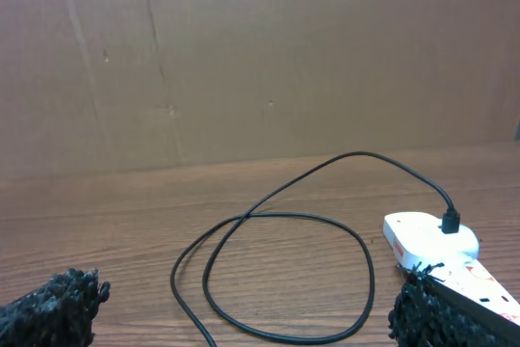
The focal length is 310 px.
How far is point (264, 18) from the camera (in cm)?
53.6
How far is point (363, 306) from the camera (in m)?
0.299
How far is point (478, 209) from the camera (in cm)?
41.9
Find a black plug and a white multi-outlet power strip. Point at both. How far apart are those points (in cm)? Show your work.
Black plug: at (450, 226), depth ≈ 29.2 cm
White multi-outlet power strip: at (424, 247), depth ≈ 28.9 cm
Gap across the image ≈ 3.2 cm
Depth gap = 29.2 - 28.9 = 0.3 cm
Total distance = √(gap across the image² + depth gap²) = √(3.2² + 0.3²) = 3.2 cm
